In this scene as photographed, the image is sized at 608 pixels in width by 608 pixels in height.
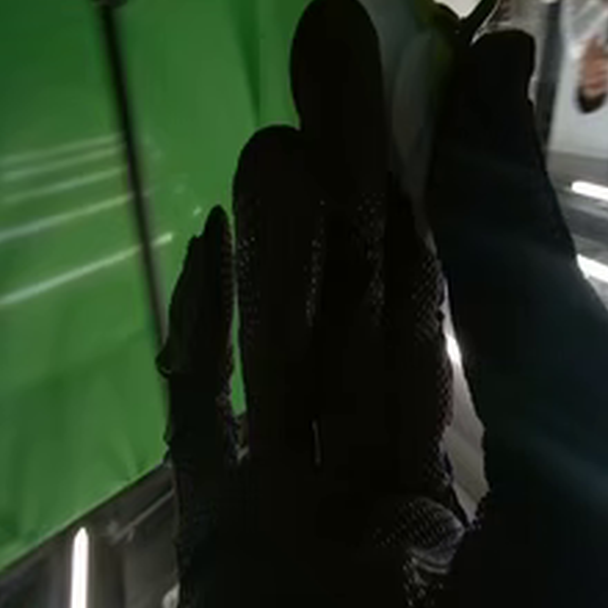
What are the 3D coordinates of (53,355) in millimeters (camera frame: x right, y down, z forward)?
(-867, 100, 1081)

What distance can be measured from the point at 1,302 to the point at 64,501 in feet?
1.539

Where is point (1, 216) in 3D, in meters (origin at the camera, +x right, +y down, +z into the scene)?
(-0.914, -0.148, 0.945)

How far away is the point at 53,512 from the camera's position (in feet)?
3.796

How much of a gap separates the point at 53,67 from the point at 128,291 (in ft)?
1.508

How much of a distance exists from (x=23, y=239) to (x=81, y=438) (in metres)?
0.447

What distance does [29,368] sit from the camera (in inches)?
41.14

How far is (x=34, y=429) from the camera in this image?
1.081 metres

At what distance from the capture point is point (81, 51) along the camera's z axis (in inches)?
39.20

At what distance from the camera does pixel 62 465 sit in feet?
3.771

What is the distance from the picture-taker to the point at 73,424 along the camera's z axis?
1152mm

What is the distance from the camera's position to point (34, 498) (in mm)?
1111

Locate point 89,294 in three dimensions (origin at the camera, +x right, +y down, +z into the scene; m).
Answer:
(-0.768, -0.019, 1.119)

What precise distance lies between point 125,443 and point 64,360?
0.299 metres

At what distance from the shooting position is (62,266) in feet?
3.465

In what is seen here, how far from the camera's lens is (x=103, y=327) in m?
1.162
